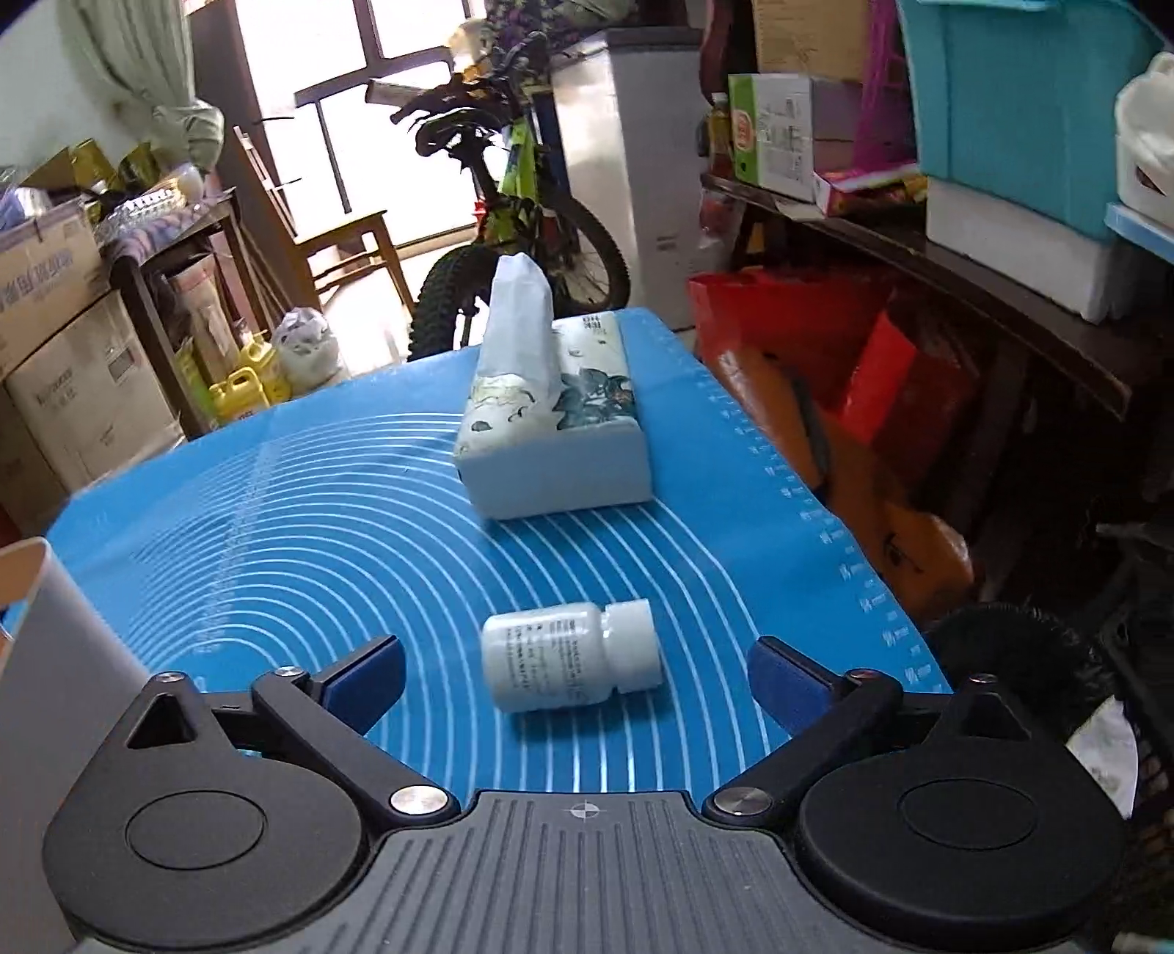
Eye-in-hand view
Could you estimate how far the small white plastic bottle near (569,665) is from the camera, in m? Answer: 0.180 m
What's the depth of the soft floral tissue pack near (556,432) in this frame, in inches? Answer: 9.8 in
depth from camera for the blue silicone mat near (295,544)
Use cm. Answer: 30.1 cm
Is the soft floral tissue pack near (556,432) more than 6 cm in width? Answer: yes
